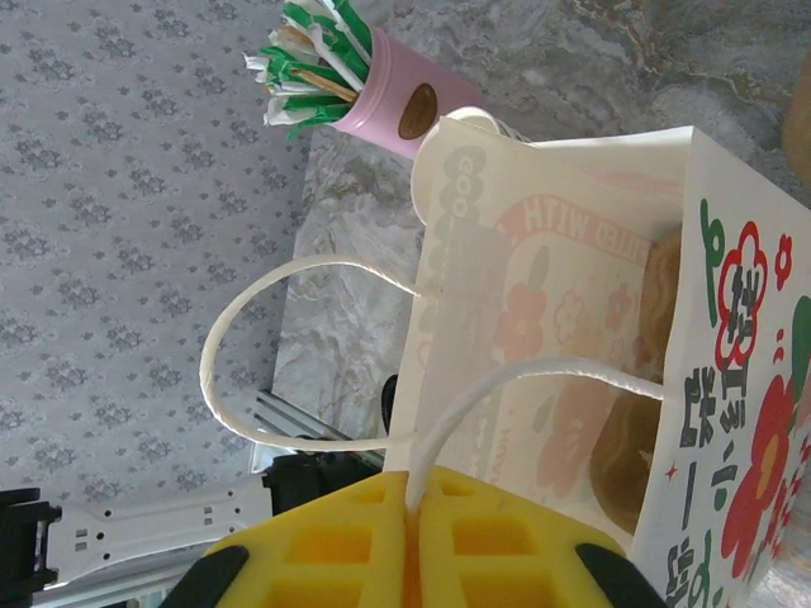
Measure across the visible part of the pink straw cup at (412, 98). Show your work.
Physical span ≈ 9.3 cm
Edge pixels: (391, 149), (428, 61)
Span in the image = sqrt((428 - 391)^2 + (149 - 61)^2) = 95 px
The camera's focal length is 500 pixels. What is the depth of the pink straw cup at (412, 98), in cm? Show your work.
Distance from the camera = focal length * physical span / span in the image = 500 * 9.3 / 95 = 48.9 cm
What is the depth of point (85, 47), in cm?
64.9
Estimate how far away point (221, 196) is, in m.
0.792
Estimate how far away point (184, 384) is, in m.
0.790
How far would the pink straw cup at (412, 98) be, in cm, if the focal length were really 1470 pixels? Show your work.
Distance from the camera = focal length * physical span / span in the image = 1470 * 9.3 / 95 = 143.9 cm
